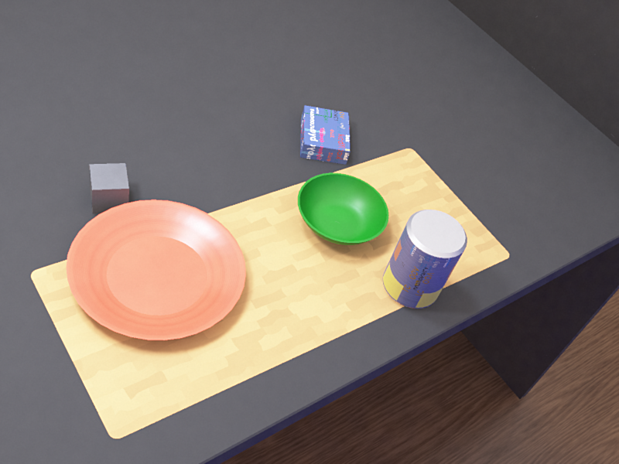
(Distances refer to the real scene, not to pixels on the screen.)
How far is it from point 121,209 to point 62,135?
169 millimetres

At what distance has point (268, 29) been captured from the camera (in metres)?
1.249

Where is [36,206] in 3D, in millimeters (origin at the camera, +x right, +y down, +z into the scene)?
(-333, -31, 905)

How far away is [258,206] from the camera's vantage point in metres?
0.981

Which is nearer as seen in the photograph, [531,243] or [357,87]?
[531,243]

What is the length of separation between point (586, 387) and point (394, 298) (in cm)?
98.8

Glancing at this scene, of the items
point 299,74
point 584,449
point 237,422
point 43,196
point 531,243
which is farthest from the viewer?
point 584,449

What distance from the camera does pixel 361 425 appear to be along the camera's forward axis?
152.3cm

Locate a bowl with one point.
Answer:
(342, 209)

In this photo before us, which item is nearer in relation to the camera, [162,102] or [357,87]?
[162,102]

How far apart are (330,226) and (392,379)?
0.728 metres

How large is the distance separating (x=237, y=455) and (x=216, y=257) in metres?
0.663

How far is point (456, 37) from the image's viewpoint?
135.4cm

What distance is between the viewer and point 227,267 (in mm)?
888

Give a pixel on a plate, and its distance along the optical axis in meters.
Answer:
[155,270], 0.875 meters

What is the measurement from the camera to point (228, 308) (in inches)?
33.09

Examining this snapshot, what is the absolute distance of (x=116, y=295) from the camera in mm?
842

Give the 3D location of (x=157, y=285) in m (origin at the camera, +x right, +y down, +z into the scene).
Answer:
(-0.177, 0.063, 0.862)

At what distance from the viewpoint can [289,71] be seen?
1.186 metres
